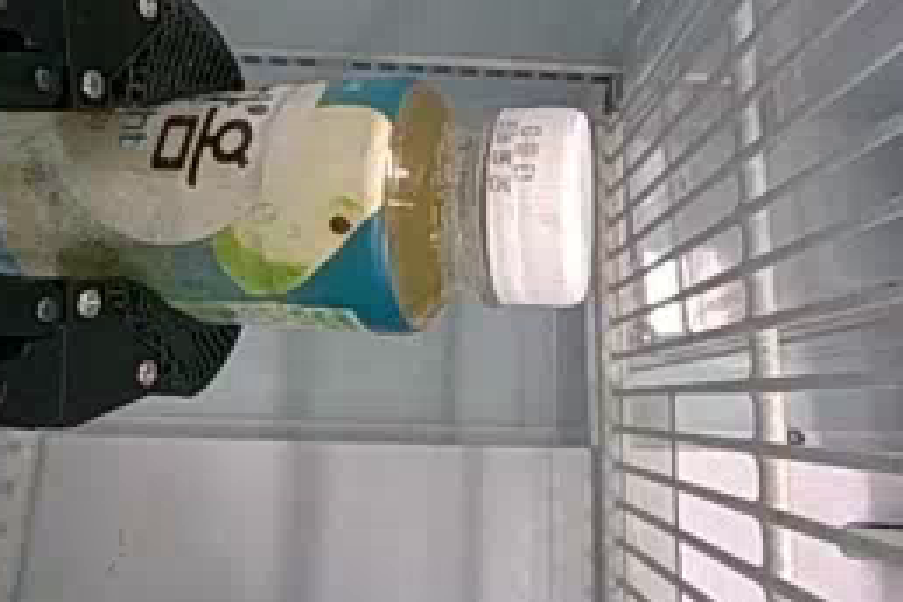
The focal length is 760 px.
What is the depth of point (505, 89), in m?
0.414
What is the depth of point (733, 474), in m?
0.379
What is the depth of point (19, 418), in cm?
12.3
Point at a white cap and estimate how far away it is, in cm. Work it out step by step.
Pixel: (537, 162)
Edges: (540, 110), (540, 302)
Apparent span = 302 - 110 = 192 px
Real span ≈ 3.6 cm
Distance from the camera = focal length × real span / apparent span = 760 × 3.6 / 192 = 14.2 cm
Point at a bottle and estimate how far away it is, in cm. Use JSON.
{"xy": [302, 204], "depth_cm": 13.4}
